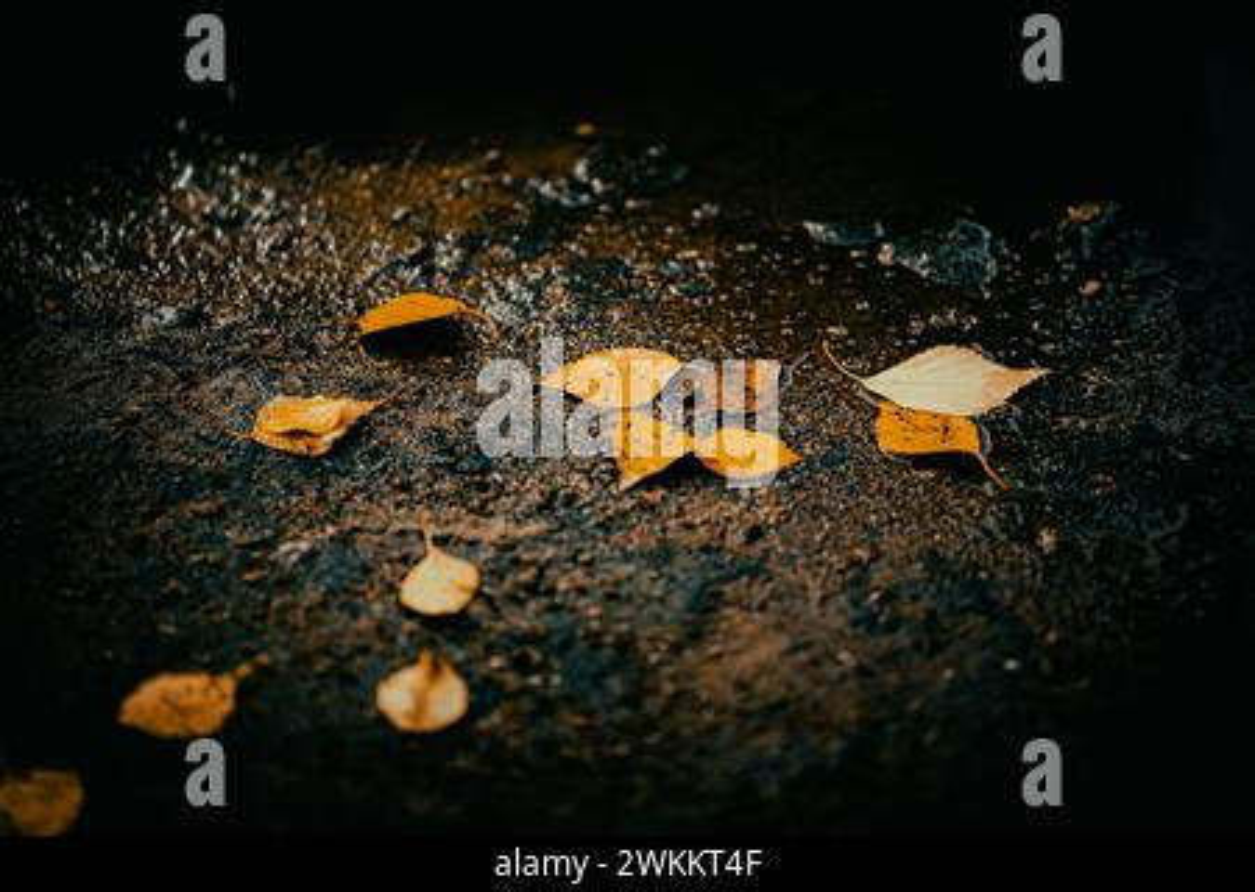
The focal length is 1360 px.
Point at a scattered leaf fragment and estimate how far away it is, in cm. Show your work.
Location: (946, 380)
Edge pixels: (829, 358), (1047, 372)
Apparent span = √((1047 − 829)² + (372 − 358)²) = 218 px
Actual span ≈ 6.9 cm
Depth = focal length × actual span ÷ apparent span = 1360 × 6.9 ÷ 218 = 43.0 cm
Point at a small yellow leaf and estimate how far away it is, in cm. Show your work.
Location: (617, 377)
Edge pixels: (542, 383), (679, 369)
Apparent span = √((679 − 542)² + (383 − 369)²) = 138 px
Actual span ≈ 4.4 cm
Depth = focal length × actual span ÷ apparent span = 1360 × 4.4 ÷ 138 = 43.4 cm
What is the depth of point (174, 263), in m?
0.50
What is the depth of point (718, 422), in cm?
42.3
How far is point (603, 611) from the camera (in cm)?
37.3
